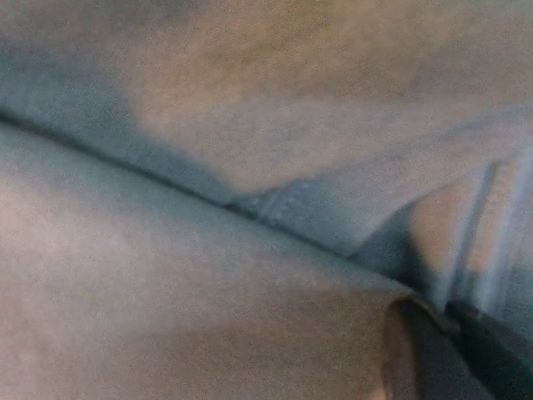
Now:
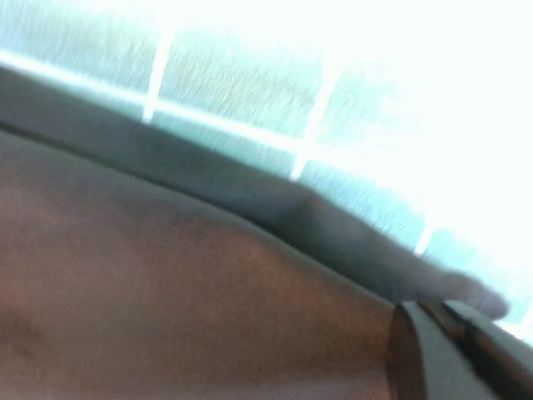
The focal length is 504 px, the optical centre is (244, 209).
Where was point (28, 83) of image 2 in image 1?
out of view
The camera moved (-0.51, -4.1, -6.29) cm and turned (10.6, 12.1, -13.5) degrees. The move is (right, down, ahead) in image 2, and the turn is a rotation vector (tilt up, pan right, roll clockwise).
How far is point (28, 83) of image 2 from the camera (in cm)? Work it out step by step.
In image 1: out of view, so can't triangulate
Depth: about 13.8 cm
